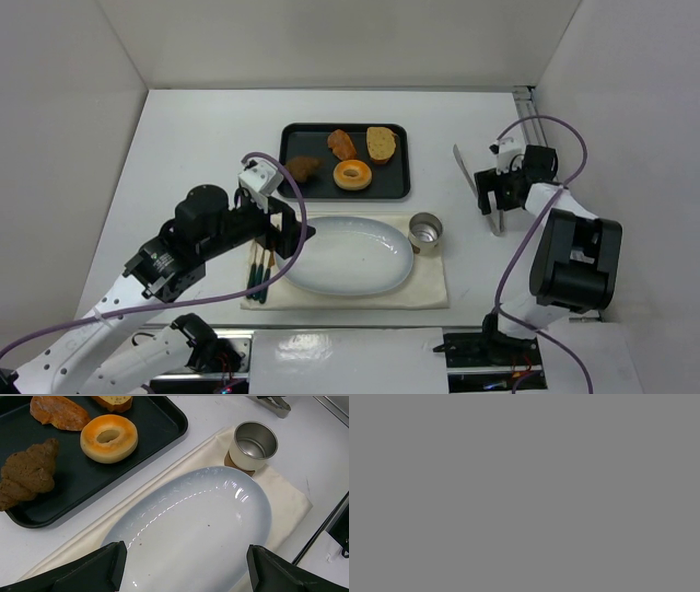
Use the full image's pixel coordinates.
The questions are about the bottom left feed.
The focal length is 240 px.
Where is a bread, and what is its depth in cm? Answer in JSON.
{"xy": [60, 409], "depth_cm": 40.6}
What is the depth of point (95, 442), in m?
0.39
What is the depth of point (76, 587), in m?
0.09
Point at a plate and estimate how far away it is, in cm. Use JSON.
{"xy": [189, 540], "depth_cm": 39.5}
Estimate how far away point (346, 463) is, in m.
0.54
